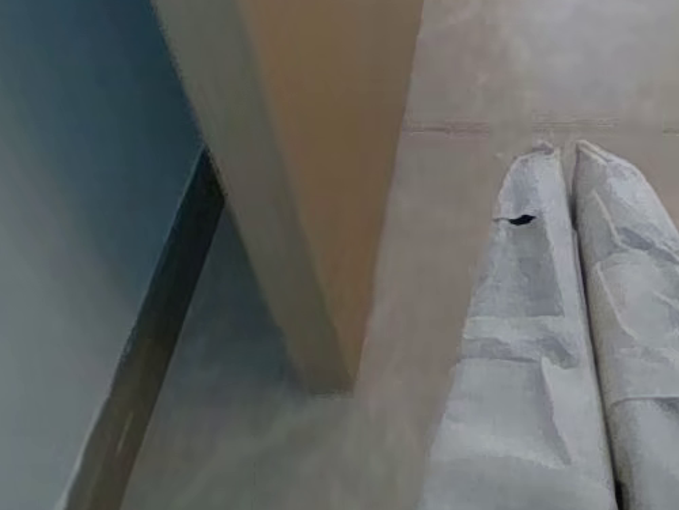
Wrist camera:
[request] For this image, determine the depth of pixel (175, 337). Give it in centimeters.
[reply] Close to 96.9 cm.
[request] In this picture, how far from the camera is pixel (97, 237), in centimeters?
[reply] Approximately 83.8 cm.
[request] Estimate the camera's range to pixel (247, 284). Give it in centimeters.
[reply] 100.4 cm, roughly.
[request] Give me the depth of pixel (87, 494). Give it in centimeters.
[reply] 81.4 cm from the camera.
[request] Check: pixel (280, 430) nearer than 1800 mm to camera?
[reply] Yes.
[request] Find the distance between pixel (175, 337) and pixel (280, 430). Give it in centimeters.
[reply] About 16.6 cm.
